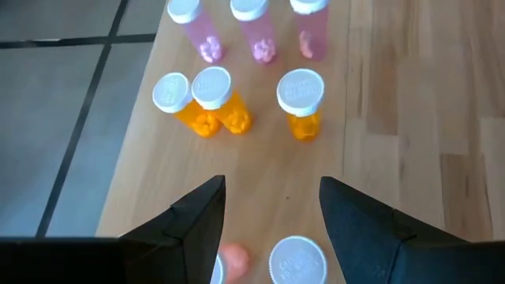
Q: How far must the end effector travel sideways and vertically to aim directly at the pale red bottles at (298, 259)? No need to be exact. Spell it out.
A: One centimetre right / three centimetres down.
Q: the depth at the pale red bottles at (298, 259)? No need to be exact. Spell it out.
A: Twelve centimetres.
